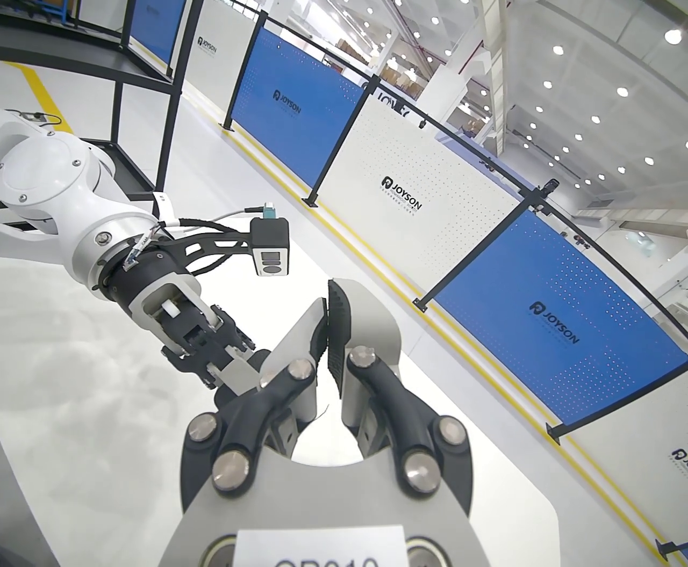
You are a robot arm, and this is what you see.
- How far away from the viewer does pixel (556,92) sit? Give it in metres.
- 4.21 meters
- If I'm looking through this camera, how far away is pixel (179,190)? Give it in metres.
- 1.32 meters
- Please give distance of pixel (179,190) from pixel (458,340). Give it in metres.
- 1.94 meters
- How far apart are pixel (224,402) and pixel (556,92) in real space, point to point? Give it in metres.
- 6.45 meters
